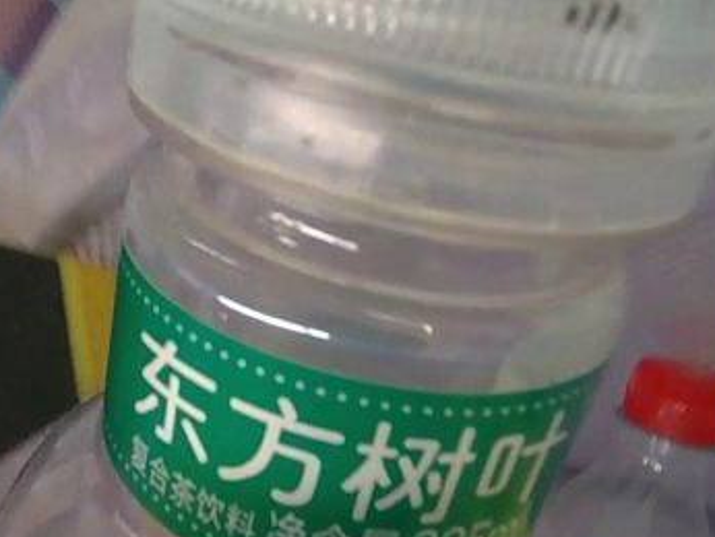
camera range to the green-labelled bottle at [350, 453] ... 7 centimetres.
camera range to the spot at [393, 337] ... 6 centimetres.
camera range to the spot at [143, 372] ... 7 centimetres.
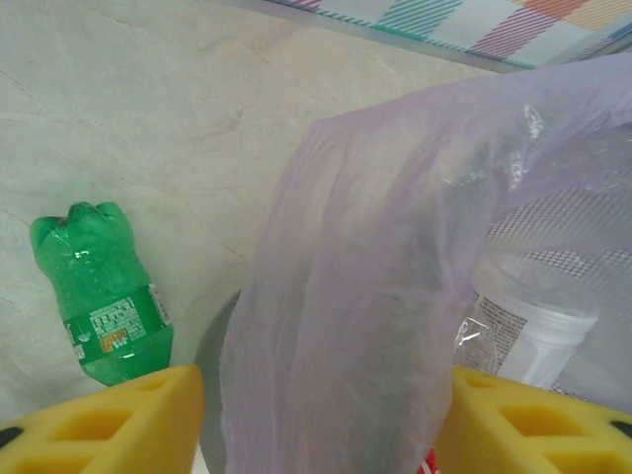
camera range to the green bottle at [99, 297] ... 25 centimetres.
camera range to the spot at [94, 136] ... 31 centimetres.
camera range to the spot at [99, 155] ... 31 centimetres.
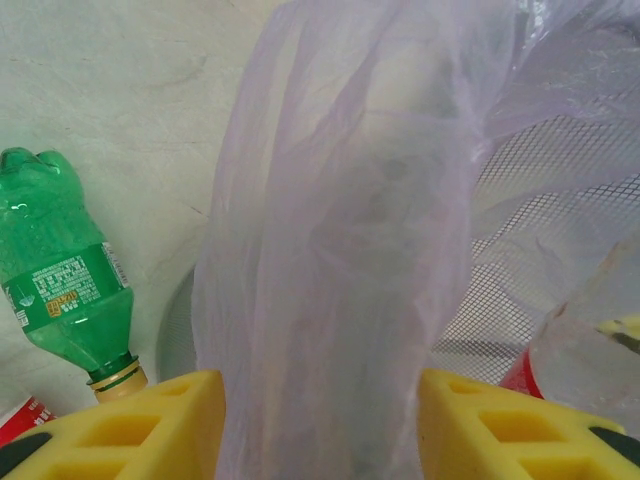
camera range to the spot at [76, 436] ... 6 centimetres.
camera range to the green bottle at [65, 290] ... 22 centimetres.
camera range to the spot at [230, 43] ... 36 centimetres.
